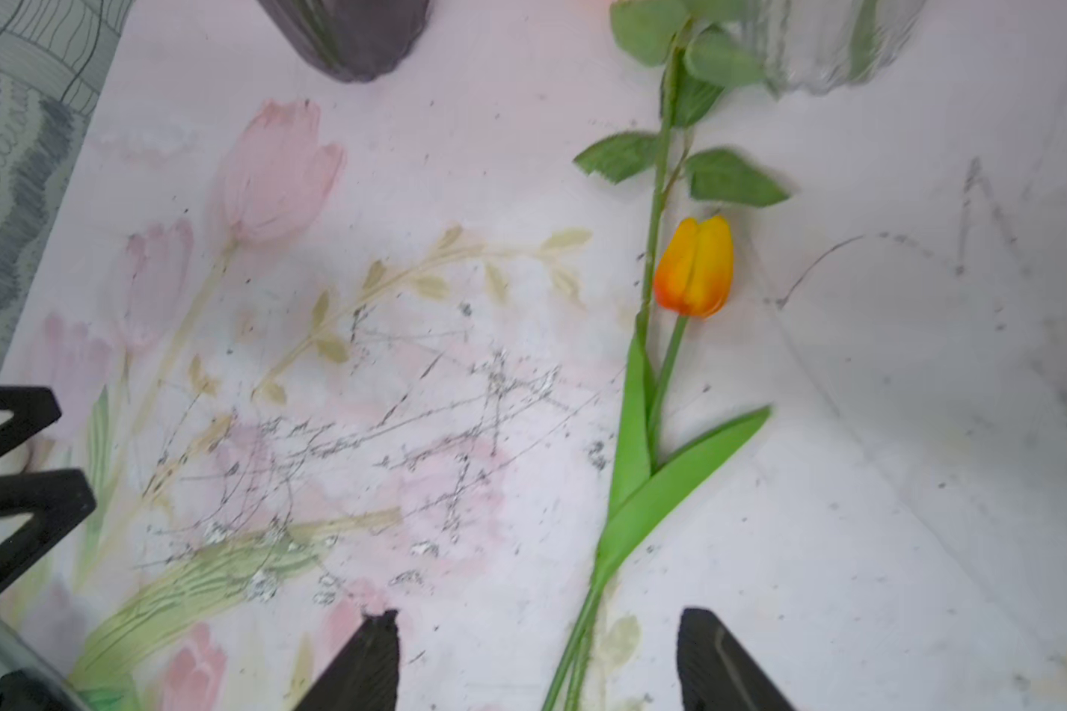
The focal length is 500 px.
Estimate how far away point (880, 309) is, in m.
0.23
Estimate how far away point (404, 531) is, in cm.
29.0
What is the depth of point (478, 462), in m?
0.28
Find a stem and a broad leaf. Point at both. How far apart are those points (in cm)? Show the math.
Stem: at (677, 336), depth ~ 23.9 cm
Broad leaf: at (727, 180), depth ~ 24.3 cm
Gap in the image plane ~ 7.4 cm
Depth gap = 24.3 - 23.9 = 0.4 cm
Total distance = sqrt(gap in the image plane**2 + depth gap**2) = sqrt(7.4**2 + 0.4**2) = 7.4 cm
